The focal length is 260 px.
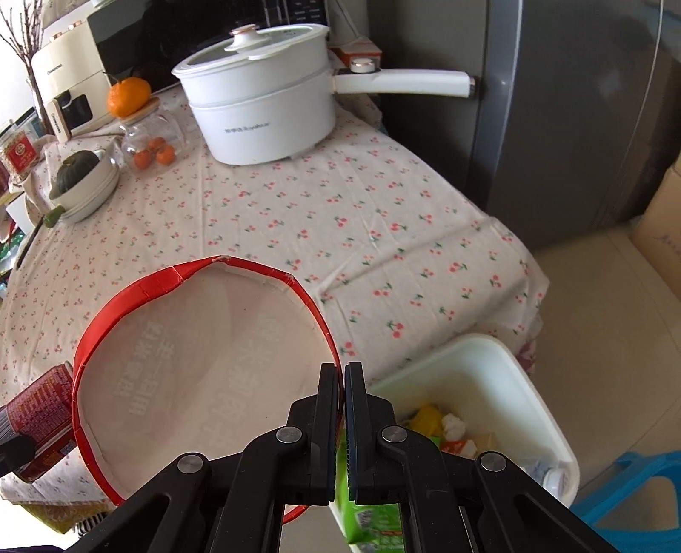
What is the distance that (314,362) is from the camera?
13.3 centimetres

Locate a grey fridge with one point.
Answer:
(575, 106)

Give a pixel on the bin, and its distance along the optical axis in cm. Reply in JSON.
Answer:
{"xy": [502, 379], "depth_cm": 28.4}

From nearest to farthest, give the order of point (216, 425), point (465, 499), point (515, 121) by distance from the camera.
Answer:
point (465, 499)
point (216, 425)
point (515, 121)

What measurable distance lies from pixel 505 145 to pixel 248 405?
478mm

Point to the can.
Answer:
(36, 417)

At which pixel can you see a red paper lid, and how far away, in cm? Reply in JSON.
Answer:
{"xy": [204, 366], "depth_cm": 12.3}

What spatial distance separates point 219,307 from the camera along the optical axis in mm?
129

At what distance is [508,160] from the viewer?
1.285 ft

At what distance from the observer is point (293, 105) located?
1.090 ft

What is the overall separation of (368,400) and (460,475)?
0.137 ft

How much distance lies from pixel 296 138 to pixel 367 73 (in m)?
0.14

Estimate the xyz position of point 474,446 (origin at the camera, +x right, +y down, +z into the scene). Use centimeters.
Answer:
(18.9, 22.7, 33.2)

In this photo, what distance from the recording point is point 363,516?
175 mm

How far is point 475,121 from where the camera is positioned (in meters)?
0.39

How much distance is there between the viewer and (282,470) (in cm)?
6.4

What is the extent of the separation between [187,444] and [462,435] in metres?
0.38

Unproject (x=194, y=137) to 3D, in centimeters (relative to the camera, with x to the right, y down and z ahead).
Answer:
(-28.0, -28.4, 45.1)

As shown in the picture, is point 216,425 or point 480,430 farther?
point 480,430

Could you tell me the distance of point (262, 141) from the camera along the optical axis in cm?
36.7

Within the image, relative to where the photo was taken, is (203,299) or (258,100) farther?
(258,100)
